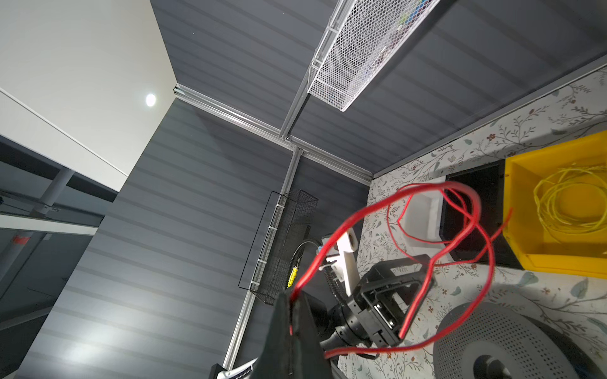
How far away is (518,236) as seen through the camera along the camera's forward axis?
0.354 meters

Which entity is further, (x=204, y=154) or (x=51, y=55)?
(x=51, y=55)

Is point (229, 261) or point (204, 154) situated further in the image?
point (204, 154)

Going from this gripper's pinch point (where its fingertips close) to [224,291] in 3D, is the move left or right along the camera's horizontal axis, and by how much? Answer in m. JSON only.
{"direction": "left", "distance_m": 0.245}

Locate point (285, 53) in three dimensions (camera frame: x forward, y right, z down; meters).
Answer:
(0.601, -0.022, -0.347)

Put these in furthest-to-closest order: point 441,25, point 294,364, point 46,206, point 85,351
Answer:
point 46,206
point 85,351
point 441,25
point 294,364

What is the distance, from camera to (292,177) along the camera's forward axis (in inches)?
36.52

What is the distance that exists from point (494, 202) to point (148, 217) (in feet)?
3.272

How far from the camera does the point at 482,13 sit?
39.7 cm

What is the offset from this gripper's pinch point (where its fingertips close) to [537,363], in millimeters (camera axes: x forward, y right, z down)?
(190, 327, 172)

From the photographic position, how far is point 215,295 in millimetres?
758

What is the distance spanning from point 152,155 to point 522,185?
3.408 feet

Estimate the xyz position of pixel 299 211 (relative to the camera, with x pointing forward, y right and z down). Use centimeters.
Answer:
(91.3, 2.9, 10.8)

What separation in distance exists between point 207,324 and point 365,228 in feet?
2.239

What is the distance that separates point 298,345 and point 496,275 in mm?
542

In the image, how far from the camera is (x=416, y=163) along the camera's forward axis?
74.4cm

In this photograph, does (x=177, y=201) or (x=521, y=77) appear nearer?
(x=521, y=77)

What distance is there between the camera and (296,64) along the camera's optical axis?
2.036ft

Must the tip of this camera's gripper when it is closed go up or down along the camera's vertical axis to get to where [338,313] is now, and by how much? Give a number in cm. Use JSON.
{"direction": "down", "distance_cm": 13.1}

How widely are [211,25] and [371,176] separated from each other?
32.88 inches

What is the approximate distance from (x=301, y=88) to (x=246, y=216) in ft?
1.611

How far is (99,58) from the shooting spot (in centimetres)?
111.4

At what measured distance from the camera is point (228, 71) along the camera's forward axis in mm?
734

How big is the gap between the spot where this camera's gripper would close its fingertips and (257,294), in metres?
0.760

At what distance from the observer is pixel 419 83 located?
0.558 metres

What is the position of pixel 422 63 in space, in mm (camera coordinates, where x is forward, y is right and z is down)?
(511, 311, -272)

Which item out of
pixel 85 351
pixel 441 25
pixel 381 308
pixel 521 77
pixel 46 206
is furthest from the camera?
pixel 46 206
